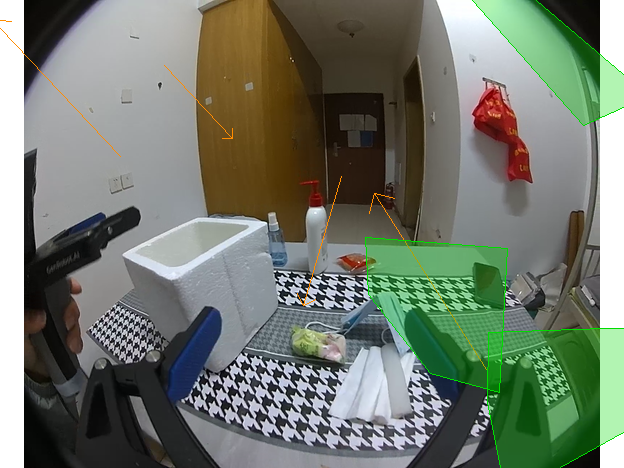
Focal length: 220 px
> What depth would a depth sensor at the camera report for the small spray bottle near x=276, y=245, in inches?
20 in
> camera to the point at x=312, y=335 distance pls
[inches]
11 in
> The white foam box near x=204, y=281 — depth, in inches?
9 in
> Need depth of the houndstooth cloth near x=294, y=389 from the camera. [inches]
9 in
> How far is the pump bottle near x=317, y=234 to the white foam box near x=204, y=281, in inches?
11 in
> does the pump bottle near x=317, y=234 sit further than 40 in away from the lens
no
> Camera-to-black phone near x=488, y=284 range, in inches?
14 in
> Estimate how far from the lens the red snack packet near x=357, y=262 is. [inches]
19 in
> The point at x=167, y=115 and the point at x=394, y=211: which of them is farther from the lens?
the point at x=394, y=211
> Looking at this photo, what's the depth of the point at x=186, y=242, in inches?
14 in
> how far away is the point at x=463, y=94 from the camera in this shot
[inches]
34 in
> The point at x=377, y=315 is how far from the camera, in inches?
14 in
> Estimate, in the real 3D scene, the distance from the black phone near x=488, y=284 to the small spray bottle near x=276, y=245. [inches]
20 in
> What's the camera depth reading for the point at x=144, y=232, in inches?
42 in
